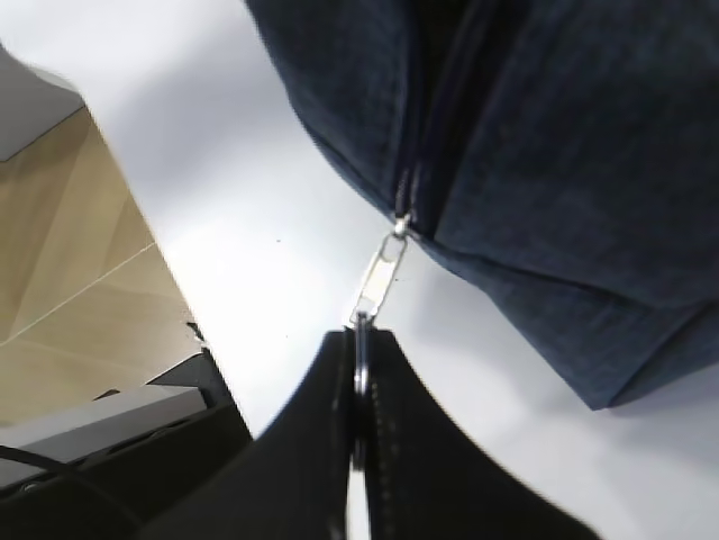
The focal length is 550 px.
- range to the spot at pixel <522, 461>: 18 cm
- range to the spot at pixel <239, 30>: 25 cm
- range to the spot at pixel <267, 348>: 21 cm
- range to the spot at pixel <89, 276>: 114 cm
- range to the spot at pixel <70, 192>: 122 cm
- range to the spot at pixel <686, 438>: 17 cm
